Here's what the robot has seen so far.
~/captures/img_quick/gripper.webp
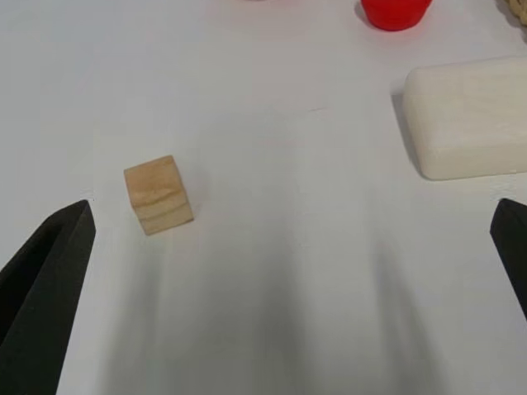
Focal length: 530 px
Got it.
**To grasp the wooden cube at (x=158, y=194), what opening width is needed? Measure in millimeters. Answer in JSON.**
{"estimate_mm": 26}

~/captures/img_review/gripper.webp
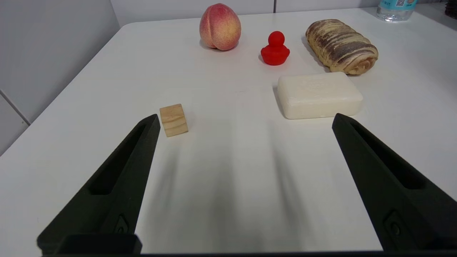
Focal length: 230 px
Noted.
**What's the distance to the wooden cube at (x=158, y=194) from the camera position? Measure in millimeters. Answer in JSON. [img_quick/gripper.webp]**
{"estimate_mm": 244}

